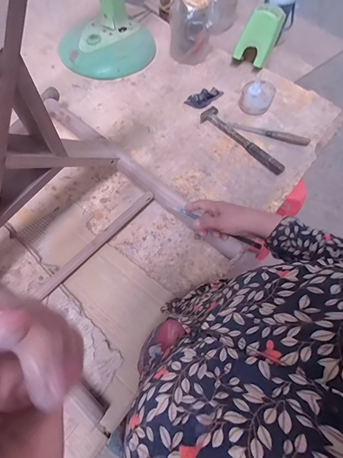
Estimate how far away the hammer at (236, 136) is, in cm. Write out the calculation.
Edge pixels: (203, 111), (284, 168)
Actual size across the line of sight ≈ 26.5 cm
Size in pixels = √((284 - 203)² + (168 - 111)²) = 99 px
Focal length ≈ 290 px
Depth = focal length × actual size / size in pixels = 290 × 26.5 / 99 = 77.6 cm
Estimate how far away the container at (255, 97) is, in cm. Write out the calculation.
Edge pixels: (263, 80), (250, 115)
Actual size across the line of sight ≈ 10.6 cm
Size in pixels = √((263 - 250)² + (115 - 80)²) = 37 px
Depth = focal length × actual size / size in pixels = 290 × 10.6 / 37 = 83.1 cm
